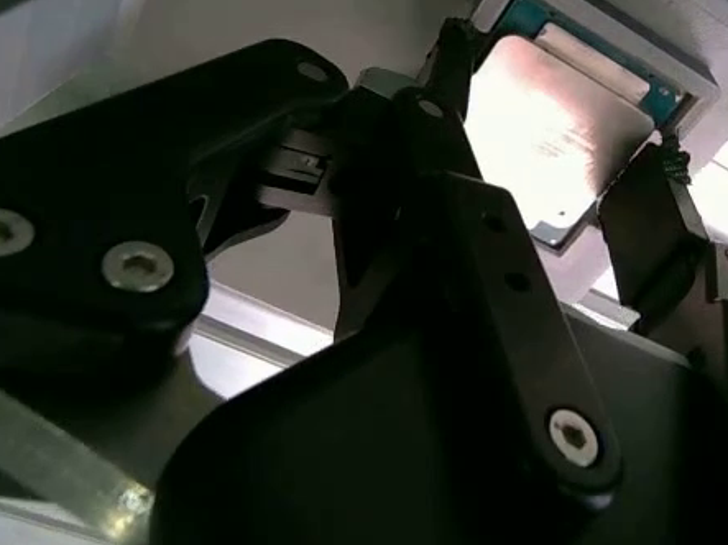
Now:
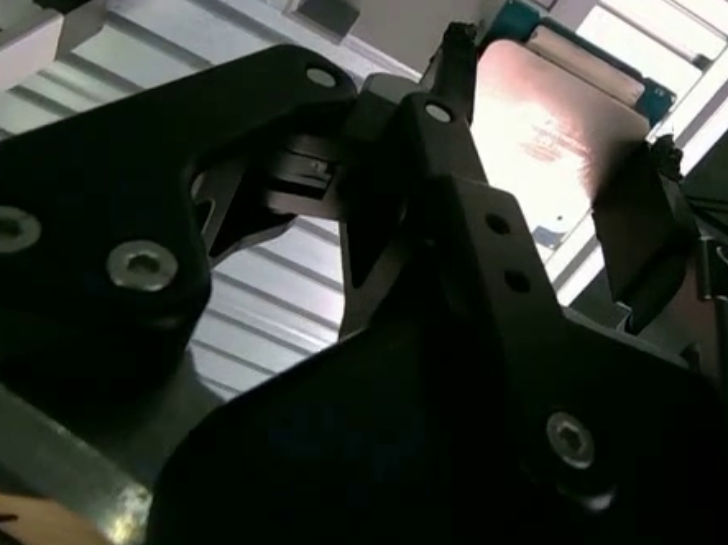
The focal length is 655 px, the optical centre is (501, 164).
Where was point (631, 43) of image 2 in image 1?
hidden
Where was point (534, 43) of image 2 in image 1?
moved
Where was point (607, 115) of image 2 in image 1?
moved
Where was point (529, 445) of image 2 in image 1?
on the gripper
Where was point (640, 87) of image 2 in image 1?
moved
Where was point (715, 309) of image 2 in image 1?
on the gripper
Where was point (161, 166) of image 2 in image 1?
on the gripper
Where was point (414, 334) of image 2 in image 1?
on the gripper
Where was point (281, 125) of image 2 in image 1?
on the gripper
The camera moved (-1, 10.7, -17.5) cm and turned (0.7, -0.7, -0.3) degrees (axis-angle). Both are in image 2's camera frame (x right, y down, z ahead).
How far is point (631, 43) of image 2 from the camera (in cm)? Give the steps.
Same point in image 1: hidden, so can't triangulate
Estimated depth: about 37.8 cm
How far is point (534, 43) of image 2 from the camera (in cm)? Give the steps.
Same point in image 1: it moved, so can't triangulate
Estimated depth: about 13.6 cm
